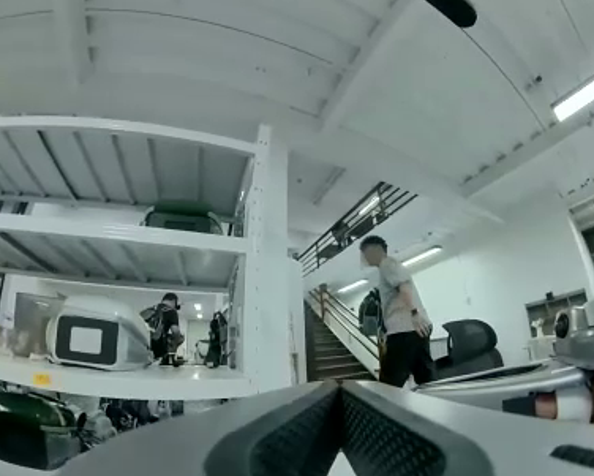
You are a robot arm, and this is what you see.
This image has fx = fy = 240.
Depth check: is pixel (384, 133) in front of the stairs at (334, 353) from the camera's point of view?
Yes
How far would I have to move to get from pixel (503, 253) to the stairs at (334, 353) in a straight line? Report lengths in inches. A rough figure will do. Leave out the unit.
126
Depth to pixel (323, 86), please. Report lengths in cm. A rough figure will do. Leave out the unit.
168
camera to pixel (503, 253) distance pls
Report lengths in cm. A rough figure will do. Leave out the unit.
280
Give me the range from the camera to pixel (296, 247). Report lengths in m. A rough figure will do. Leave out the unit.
6.77
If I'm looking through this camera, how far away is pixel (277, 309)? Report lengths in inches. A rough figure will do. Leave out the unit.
45
